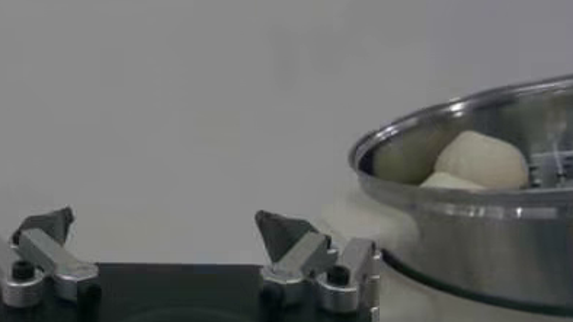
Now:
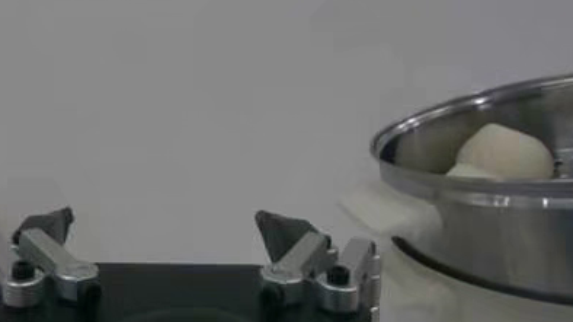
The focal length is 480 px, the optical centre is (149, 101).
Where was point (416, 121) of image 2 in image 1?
[394, 129]
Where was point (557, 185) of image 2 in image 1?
[529, 195]
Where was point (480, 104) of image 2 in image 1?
[456, 111]
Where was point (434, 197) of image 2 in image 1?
[411, 207]
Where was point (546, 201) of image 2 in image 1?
[519, 211]
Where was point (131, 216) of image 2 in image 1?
[116, 227]
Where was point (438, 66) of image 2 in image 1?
[417, 73]
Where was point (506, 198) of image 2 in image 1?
[481, 209]
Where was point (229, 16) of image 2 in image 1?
[210, 26]
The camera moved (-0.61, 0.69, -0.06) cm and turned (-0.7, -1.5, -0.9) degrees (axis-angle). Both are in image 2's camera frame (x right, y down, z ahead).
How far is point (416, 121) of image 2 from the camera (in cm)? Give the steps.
In image 1: (394, 129)
Lens distortion: small
Corrected for the turn = (394, 129) rotated by (0.7, 1.5, 0.9) degrees = (409, 127)
Parallax in x = 409 - 416 = -7 px, too small to triangulate
Depth ≈ 47.9 cm
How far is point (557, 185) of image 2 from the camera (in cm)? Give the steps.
In image 1: (529, 195)
Lens distortion: too large to triangulate
Depth ≈ 25.7 cm
